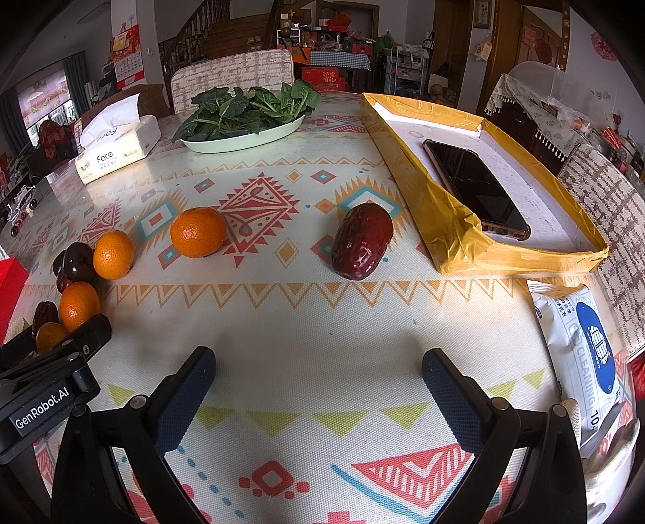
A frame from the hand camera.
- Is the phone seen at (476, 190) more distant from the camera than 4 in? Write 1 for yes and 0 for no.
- 1
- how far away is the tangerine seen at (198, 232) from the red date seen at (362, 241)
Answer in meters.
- ~0.092 m
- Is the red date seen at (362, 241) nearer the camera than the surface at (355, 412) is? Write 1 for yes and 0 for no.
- 0
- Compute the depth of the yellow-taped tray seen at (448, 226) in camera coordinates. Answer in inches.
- ~4.9 in
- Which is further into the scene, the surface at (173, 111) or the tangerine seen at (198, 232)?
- the surface at (173, 111)
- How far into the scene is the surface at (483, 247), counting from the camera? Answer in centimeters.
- ~10.8 cm
